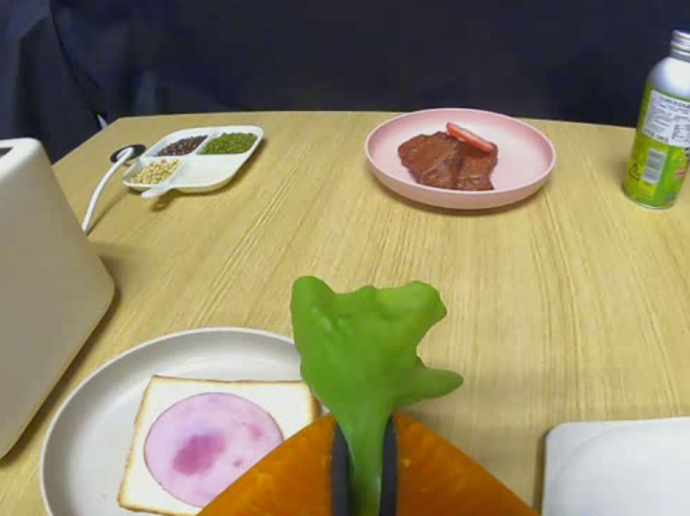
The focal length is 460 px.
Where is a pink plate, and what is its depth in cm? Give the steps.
Pixel: (524, 160)
Opposite edges: (366, 158), (555, 158)
Span in pixels = 555 - 366 = 189 px
Physical span ≈ 20.6 cm
Depth = focal length · physical span / span in pixels = 460 · 20.6 / 189 = 50.1 cm
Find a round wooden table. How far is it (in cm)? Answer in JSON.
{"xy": [580, 310], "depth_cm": 30.4}
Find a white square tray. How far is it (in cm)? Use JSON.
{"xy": [654, 492], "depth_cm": 16.9}
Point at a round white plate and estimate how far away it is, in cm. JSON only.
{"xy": [88, 450], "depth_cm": 19.7}
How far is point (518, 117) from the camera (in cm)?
67.9
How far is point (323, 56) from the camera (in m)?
0.713
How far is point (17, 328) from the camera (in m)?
0.218
